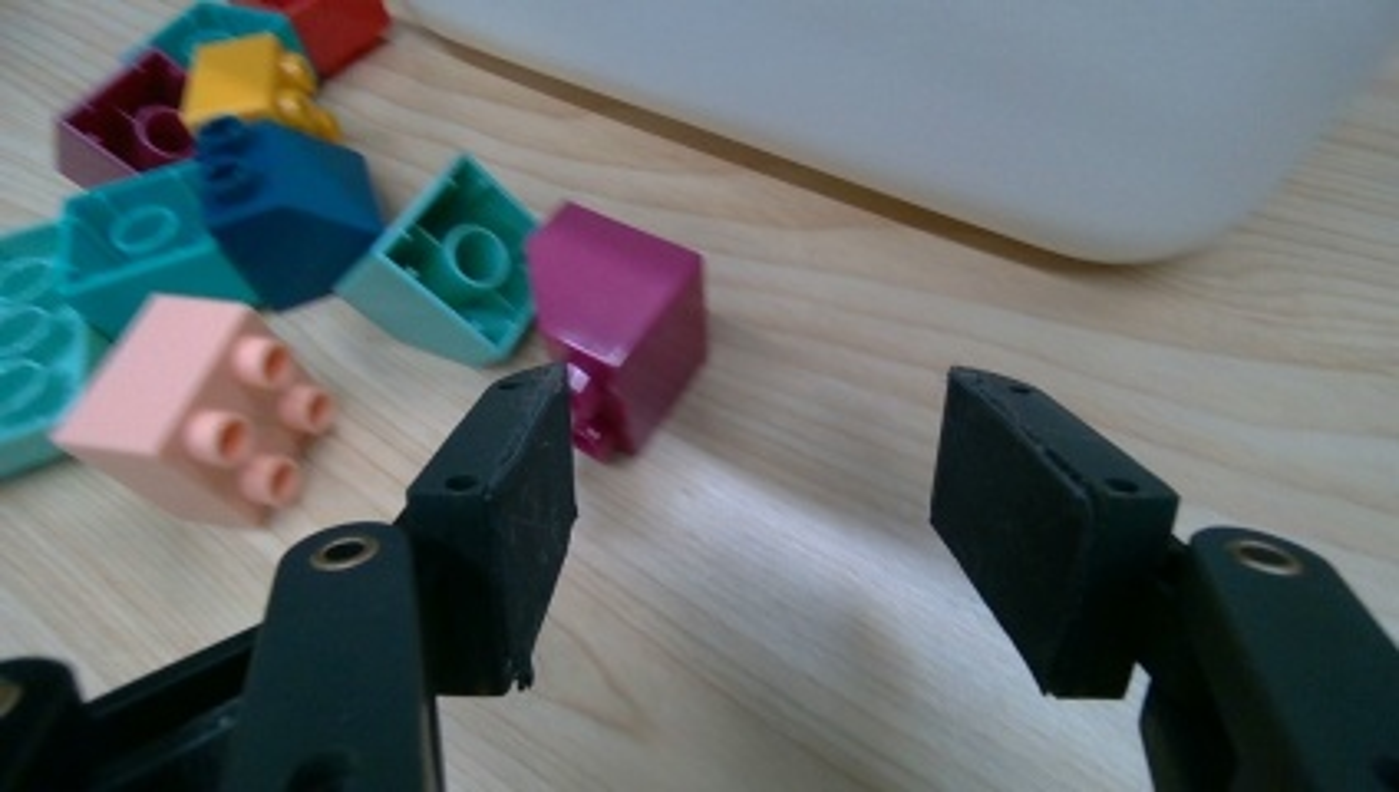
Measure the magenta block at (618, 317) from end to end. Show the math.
True size ≈ 4.3 cm
Opposite edges: (611, 222), (629, 449)
Apparent size = √((629 - 611)² + (449 - 222)²) = 228 px
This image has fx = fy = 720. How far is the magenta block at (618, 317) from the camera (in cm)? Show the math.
Distance = focal length · true size / apparent size = 720 · 4.3 / 228 = 13.6 cm
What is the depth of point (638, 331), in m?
0.123
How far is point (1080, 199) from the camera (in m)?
0.143
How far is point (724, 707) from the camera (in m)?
0.118
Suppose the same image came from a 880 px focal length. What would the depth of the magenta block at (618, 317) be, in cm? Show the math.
Distance = focal length · true size / apparent size = 880 · 4.3 / 228 = 16.6 cm
